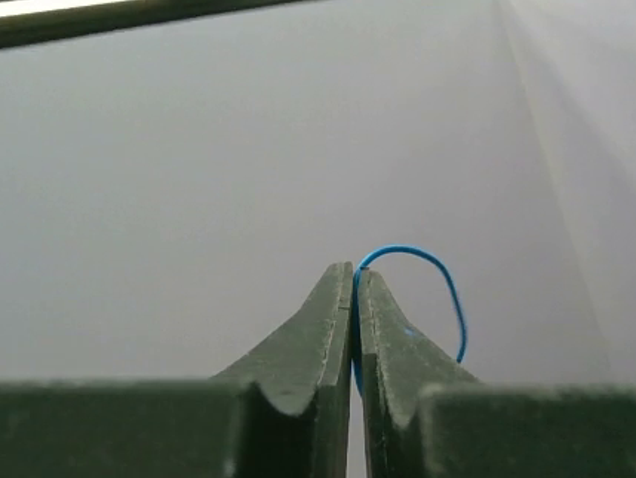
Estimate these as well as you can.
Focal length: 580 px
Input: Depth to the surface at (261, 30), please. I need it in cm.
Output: ~75.8 cm
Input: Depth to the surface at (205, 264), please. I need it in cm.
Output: ~71.1 cm
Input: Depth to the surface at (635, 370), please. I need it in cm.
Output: ~87.1 cm
